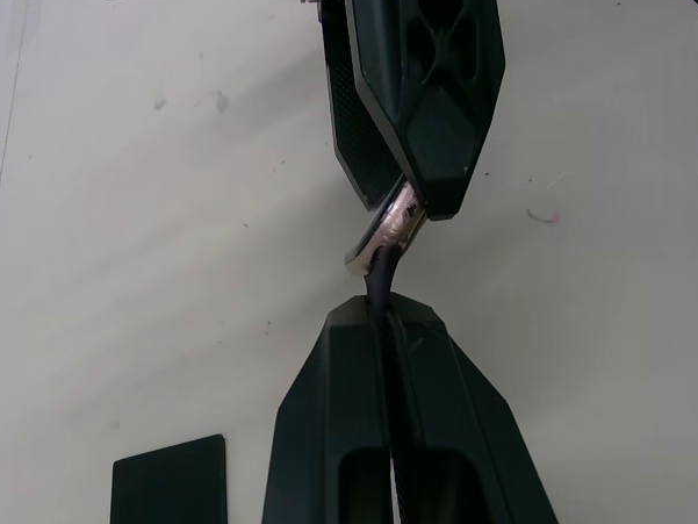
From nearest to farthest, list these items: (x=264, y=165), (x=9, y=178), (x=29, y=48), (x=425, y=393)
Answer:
(x=425, y=393) < (x=264, y=165) < (x=9, y=178) < (x=29, y=48)

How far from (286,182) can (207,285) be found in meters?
0.067

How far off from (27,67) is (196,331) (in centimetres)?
43.1

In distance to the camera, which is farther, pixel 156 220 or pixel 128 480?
pixel 156 220

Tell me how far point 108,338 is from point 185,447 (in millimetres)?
89

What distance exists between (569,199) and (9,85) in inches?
21.69

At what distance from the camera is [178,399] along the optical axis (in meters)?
0.207

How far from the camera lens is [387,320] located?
0.083 m

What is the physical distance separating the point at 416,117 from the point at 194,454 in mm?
168

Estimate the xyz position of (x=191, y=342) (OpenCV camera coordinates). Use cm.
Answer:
(-7.7, 3.9, 21.9)

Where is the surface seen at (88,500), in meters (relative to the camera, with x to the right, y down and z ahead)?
(-0.119, 0.109, 0.203)

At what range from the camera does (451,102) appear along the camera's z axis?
0.083m

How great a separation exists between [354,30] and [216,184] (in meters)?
0.193

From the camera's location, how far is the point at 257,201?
242 mm

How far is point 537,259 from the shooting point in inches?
6.69

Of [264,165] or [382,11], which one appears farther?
[264,165]

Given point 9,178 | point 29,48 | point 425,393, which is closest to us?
point 425,393

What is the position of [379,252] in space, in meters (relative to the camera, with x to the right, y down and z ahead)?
(0.006, -0.002, 0.094)

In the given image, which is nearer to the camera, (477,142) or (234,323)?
(477,142)

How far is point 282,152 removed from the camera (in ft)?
0.822

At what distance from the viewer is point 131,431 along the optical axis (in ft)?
0.690

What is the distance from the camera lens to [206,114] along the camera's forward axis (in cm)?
29.6

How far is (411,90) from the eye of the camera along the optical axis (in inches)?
3.18
